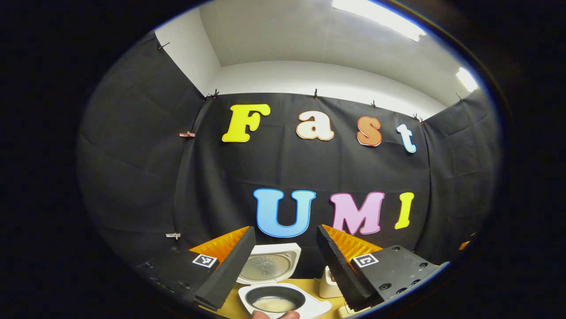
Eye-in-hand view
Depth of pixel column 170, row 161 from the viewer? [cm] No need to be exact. Approximately 64 centimeters.
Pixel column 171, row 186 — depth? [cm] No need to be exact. 63 centimeters or so.
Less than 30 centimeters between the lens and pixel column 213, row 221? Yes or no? No.
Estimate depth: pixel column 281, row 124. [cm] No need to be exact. Roughly 84 centimeters.
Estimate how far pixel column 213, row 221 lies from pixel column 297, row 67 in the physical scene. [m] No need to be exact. I get 1.54 meters.
